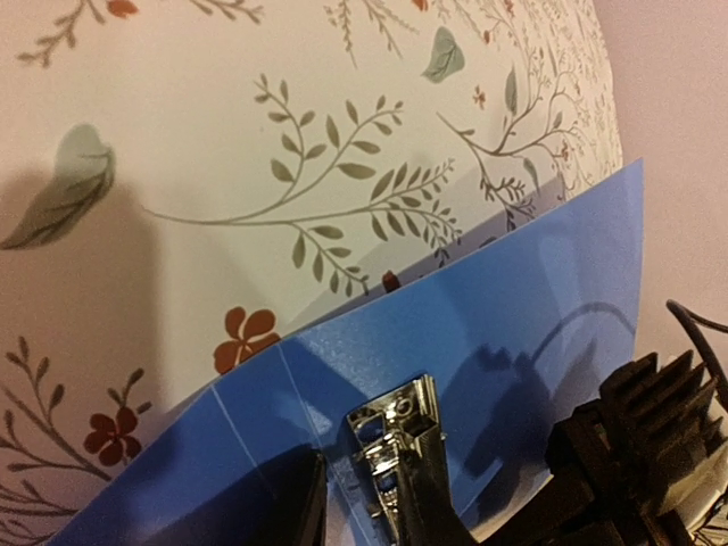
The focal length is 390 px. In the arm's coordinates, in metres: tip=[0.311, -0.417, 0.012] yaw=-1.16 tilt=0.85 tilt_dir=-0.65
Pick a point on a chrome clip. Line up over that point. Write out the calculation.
Chrome clip: at (395, 423)
Where the gripper would land: (343, 457)
Gap right in the image ≈ 0.017 m
Gap up in the image ≈ 0.007 m
Image right, in the arm's axes = (cos(yaw), sin(yaw)) = (cos(-1.16), sin(-1.16)) = (0.399, -0.917)
Image up, in the arm's axes = (-sin(yaw), cos(yaw)) = (0.917, 0.399)
Move = gap right × image right + gap up × image up = 0.017 × (0.399, -0.917) + 0.007 × (0.917, 0.399) = (0.013, -0.013) m
Goal = tip + move = (0.311, -0.417) + (0.013, -0.013) = (0.324, -0.430) m
Length of the move = √(0.013² + (-0.013)²) = 0.018 m
Lined up to begin with (within 0.02 m)? 0.018 < 0.02, so yes
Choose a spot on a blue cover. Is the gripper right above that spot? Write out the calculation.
Blue cover: at (519, 329)
Where the gripper would land: (343, 457)
Gap right in the image ≈ 0.082 m
Gap up in the image ≈ 0.025 m
Image right, in the arm's axes = (cos(yaw), sin(yaw)) = (cos(-1.16), sin(-1.16)) = (0.399, -0.917)
Image up, in the arm's axes = (-sin(yaw), cos(yaw)) = (0.917, 0.399)
Move = gap right × image right + gap up × image up = 0.082 × (0.399, -0.917) + 0.025 × (0.917, 0.399) = (0.056, -0.065) m
Goal = tip + move = (0.311, -0.417) + (0.056, -0.065) = (0.367, -0.482) m
Length of the move = √(0.056² + (-0.065)²) = 0.086 m
Lined up (within 0.02 m)? 0.086 ≥ 0.02, so no
